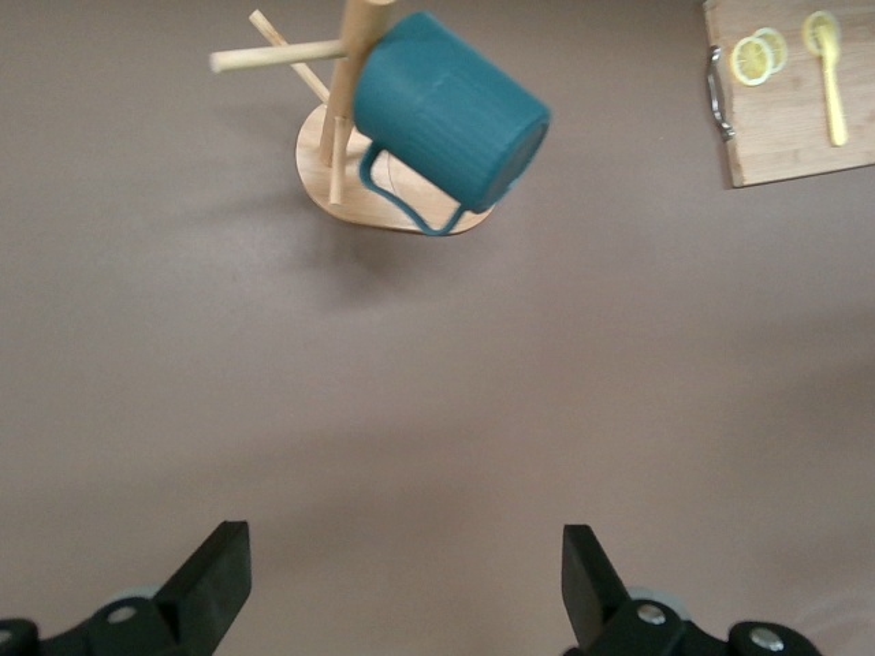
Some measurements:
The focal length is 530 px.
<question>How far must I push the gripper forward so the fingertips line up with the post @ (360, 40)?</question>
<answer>The post @ (360, 40) is 0.148 m ahead.</answer>
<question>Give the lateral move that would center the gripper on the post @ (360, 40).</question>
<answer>It's 0.035 m left.</answer>
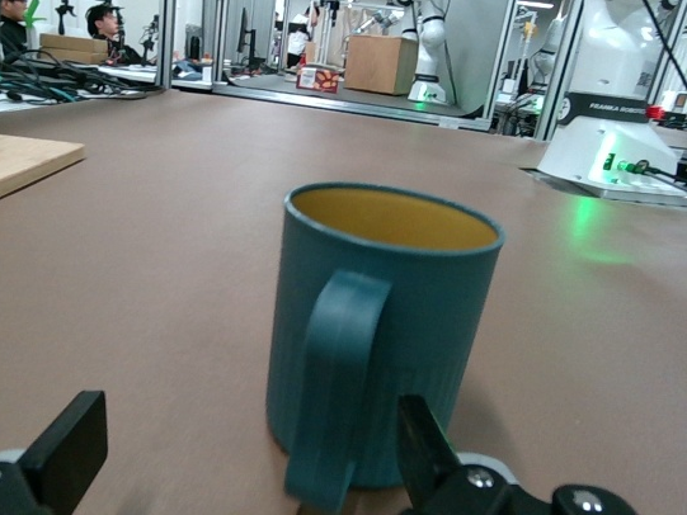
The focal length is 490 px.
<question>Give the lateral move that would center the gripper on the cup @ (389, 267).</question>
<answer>It's 0.041 m right.</answer>
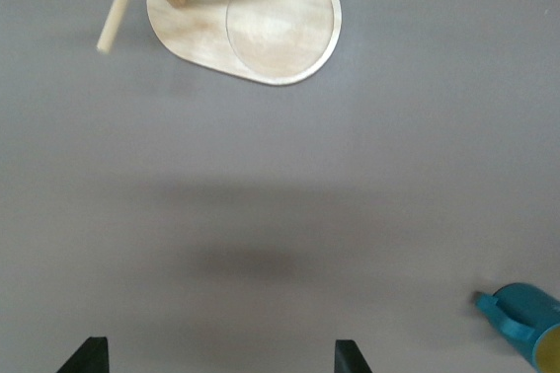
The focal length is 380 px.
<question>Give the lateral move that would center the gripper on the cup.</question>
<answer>It's 0.327 m right.</answer>
